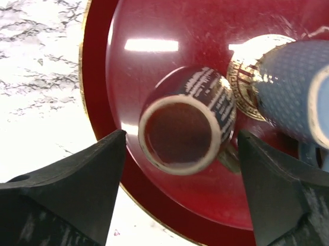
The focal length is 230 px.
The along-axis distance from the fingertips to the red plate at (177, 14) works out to 10 cm.
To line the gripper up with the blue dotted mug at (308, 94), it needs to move 6 cm to the right.
